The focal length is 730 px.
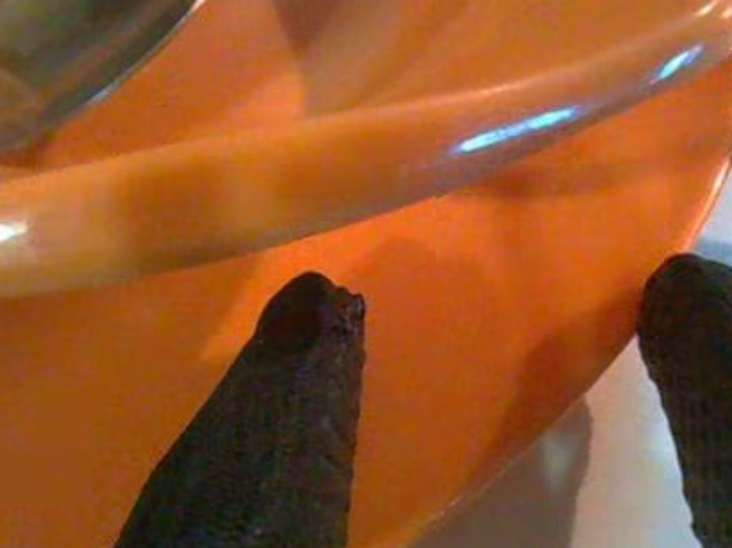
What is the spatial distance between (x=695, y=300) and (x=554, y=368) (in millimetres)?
24

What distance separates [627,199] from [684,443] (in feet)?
0.145

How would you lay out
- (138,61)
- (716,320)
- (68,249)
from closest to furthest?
(68,249) < (716,320) < (138,61)

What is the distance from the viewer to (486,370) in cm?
10.2

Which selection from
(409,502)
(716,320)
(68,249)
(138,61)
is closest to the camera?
(68,249)

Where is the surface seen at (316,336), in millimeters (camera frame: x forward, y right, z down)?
(81, -5, 7)

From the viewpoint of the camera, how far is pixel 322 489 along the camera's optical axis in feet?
0.236

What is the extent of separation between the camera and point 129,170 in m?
0.057

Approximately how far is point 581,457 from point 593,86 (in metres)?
0.062

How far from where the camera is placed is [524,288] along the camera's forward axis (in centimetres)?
10.7

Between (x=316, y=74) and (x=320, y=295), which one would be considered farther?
(x=316, y=74)

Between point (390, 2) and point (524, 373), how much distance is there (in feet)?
0.258

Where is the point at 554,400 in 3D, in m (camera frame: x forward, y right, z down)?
(0.100, 0.027, 0.018)

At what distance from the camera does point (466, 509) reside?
10.2 cm

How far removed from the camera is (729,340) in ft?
0.245

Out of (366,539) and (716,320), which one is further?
(366,539)

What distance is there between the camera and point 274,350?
0.260ft

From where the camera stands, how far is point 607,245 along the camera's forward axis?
0.353ft

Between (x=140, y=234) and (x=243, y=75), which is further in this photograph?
(x=243, y=75)

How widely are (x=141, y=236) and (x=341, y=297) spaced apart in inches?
1.41

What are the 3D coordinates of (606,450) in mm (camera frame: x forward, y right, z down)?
(103, 35, 26)

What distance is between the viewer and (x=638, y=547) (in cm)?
10.1
